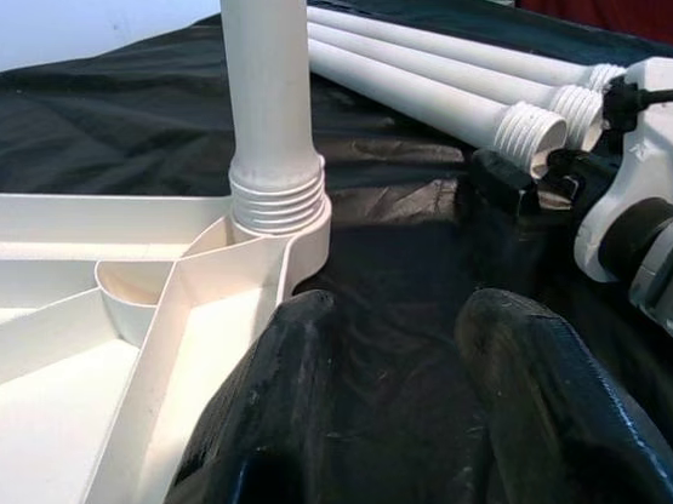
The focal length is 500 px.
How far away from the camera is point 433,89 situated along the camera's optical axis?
1.201 ft

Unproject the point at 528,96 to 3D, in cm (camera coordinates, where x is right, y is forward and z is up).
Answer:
(13.0, 32.7, 10.6)

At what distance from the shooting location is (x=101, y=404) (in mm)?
206

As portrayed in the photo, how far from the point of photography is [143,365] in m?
0.198

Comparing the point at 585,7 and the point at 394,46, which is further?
the point at 585,7

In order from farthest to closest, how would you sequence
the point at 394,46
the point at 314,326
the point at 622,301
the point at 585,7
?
the point at 585,7
the point at 394,46
the point at 622,301
the point at 314,326

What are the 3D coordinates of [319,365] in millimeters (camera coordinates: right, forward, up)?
(-2, 75, -17)

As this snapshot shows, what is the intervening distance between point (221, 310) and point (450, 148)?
21.0 centimetres

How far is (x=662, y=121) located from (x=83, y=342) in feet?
0.931

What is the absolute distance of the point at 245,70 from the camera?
21.2cm

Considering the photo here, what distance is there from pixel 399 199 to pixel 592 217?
11.6cm

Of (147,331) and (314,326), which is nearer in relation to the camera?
(314,326)

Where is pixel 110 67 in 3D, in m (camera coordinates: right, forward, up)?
(-0.209, 0.468, 0.172)

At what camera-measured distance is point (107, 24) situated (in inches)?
23.09

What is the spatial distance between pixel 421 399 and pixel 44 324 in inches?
6.66

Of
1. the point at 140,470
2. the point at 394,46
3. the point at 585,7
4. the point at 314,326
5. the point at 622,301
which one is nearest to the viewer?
the point at 314,326

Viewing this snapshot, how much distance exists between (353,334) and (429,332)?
37mm

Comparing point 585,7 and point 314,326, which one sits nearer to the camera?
point 314,326

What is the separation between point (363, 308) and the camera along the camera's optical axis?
0.254 m

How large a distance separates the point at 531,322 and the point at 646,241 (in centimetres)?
18.4

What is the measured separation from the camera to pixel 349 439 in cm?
20.2

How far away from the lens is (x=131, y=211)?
0.878 ft

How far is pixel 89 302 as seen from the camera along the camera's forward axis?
229 mm
